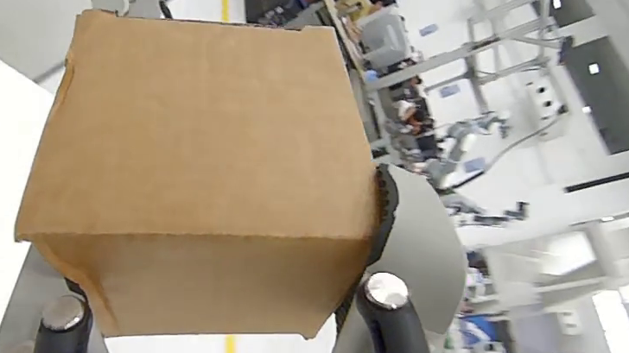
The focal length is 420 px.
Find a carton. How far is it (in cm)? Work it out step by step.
Pixel: (200, 167)
Endpoints: (32, 168), (376, 196)
Size in the image = √((376 - 32)² + (196 - 168)²) = 345 px
Real size ≈ 7.9 cm
Depth = focal length · real size / size in the image = 420 · 7.9 / 345 = 9.6 cm
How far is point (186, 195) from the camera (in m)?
0.092
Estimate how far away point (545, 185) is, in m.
5.000
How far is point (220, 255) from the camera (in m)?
0.093
